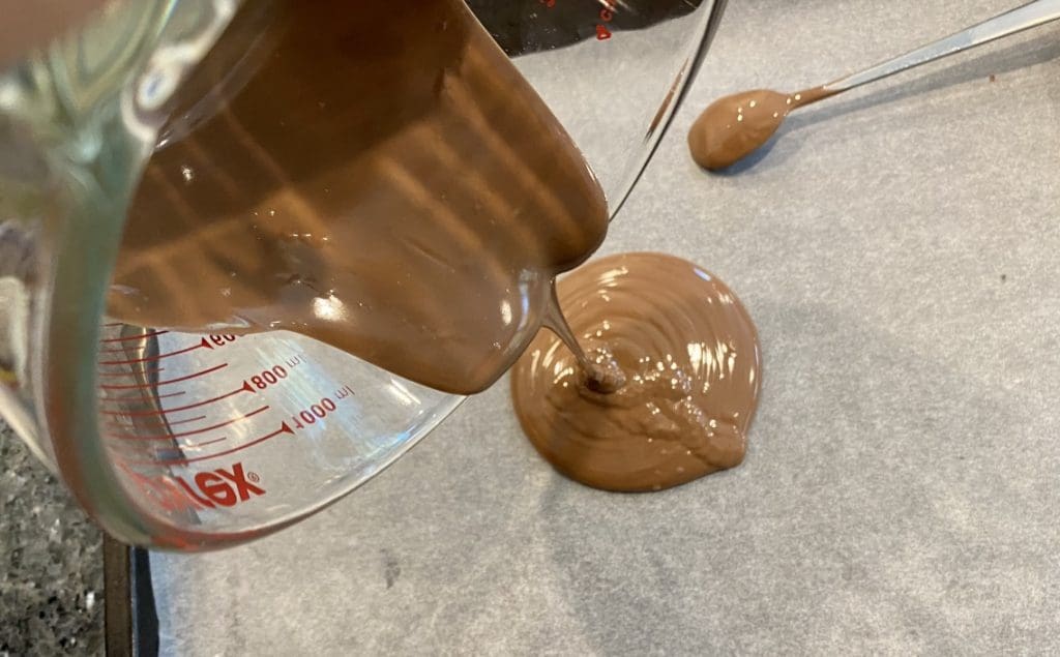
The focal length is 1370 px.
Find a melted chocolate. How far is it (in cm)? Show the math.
Position in the image: (658, 369)
Endpoints: (550, 461), (733, 294)
Span in the image = √((733 − 550)² + (461 − 294)²) = 248 px
Actual span ≈ 10.4 cm
Depth = focal length × actual span ÷ span in the image = 1370 × 10.4 ÷ 248 = 57.5 cm
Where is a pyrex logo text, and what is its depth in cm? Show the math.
Position in the image: (204, 488)
Endpoints: (143, 490), (262, 486)
Span in the image = √((262 − 143)² + (490 − 486)²) = 119 px
Actual span ≈ 3.2 cm
Depth = focal length × actual span ÷ span in the image = 1370 × 3.2 ÷ 119 = 36.8 cm
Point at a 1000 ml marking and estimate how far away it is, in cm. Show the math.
Position in the image: (319, 409)
Endpoints: (294, 425), (352, 389)
Span in the image = √((352 − 294)² + (425 − 389)²) = 68 px
Actual span ≈ 2.1 cm
Depth = focal length × actual span ÷ span in the image = 1370 × 2.1 ÷ 68 = 42.3 cm
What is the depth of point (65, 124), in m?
0.252
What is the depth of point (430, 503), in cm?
57.4
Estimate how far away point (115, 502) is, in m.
0.308
